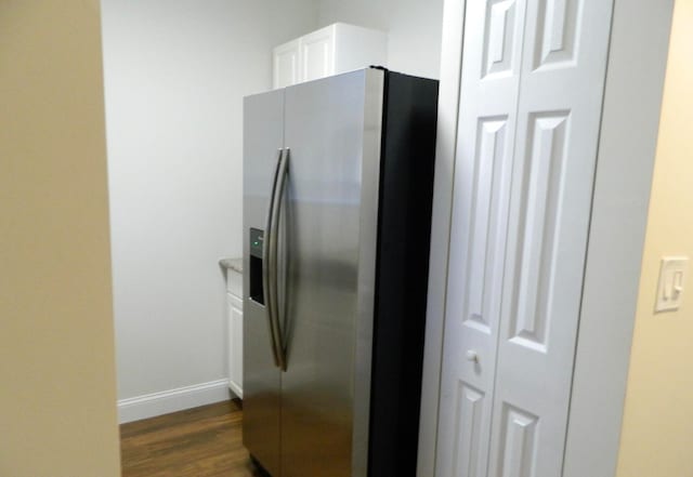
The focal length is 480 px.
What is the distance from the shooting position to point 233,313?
2941 millimetres

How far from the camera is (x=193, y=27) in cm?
279

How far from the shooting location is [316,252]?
5.82 ft

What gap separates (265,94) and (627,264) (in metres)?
1.49

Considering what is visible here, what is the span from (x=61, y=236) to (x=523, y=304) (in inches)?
45.6

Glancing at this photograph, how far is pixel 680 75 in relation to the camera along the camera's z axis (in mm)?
1046

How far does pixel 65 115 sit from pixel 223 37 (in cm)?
259

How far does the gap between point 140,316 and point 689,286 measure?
264 centimetres

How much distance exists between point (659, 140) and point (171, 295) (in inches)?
102

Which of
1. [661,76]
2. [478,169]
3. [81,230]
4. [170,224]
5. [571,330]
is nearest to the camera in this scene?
[81,230]

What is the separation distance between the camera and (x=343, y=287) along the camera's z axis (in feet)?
5.43

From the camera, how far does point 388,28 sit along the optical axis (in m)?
2.67

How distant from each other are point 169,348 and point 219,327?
0.32 meters

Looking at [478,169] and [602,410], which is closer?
[602,410]

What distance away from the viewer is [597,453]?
3.89 feet

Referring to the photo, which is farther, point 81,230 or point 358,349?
point 358,349

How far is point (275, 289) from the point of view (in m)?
1.98

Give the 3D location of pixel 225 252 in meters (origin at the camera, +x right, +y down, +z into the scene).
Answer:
(-0.77, 0.09, 3.05)

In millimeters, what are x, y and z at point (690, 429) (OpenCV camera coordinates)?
(946, 527, 1325)

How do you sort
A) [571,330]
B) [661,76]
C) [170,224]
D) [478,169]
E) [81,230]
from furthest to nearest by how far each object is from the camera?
[170,224], [478,169], [571,330], [661,76], [81,230]

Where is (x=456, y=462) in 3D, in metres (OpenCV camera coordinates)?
(0.37, 0.75, 1.61)

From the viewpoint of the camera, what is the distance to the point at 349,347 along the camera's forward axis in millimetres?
1652

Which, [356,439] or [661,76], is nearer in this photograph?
[661,76]
